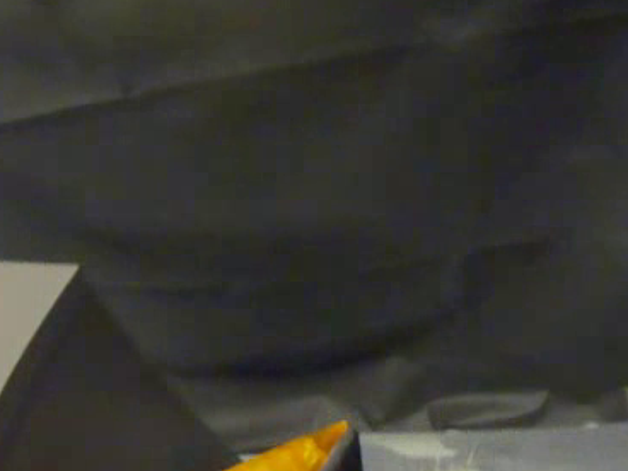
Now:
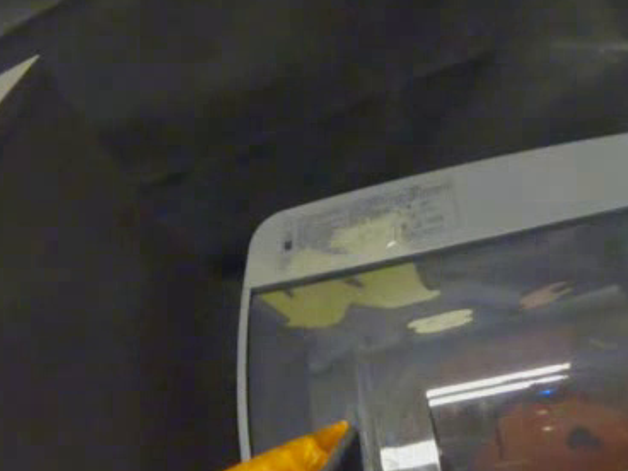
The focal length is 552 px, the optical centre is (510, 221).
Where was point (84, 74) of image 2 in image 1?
[126, 175]
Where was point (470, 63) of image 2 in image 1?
[538, 245]
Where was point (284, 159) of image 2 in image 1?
[323, 302]
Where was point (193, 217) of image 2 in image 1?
[216, 331]
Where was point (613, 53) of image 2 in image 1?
out of view
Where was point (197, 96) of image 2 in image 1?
[244, 226]
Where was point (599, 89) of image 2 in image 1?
out of view
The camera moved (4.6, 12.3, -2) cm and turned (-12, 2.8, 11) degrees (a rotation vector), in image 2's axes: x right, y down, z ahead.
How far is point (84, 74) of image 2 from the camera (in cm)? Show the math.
In image 1: (126, 175)
Lens distortion: too large to triangulate
Depth by eye ≈ 46.4 cm
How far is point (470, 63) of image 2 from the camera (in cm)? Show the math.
In image 1: (538, 245)
Lens distortion: too large to triangulate
Depth by eye ≈ 68.2 cm
